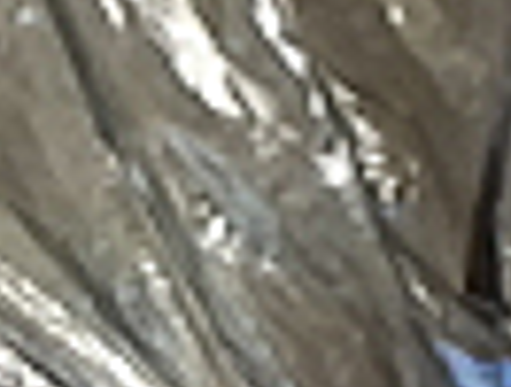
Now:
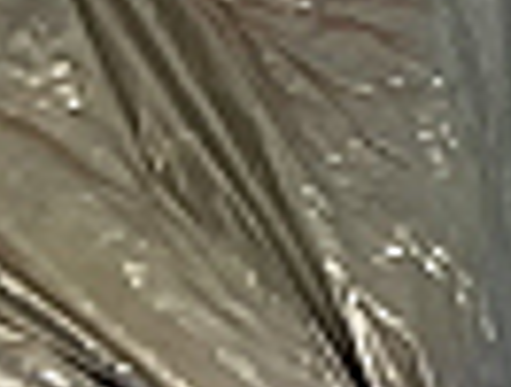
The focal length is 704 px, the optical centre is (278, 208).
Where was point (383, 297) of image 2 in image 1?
out of view
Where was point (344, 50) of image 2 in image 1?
out of view
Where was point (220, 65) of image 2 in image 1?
out of view
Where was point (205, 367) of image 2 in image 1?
out of view
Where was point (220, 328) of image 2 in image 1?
out of view
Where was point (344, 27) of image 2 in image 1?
out of view
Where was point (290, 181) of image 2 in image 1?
out of view
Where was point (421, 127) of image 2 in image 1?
out of view
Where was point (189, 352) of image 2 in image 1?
out of view
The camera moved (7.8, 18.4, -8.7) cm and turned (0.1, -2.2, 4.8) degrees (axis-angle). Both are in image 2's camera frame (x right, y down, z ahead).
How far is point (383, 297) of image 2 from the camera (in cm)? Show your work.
Same point in image 1: out of view, so can't triangulate
Depth by eye ≈ 12.9 cm
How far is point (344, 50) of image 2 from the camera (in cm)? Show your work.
Same point in image 1: out of view, so can't triangulate
Depth by eye ≈ 14.7 cm
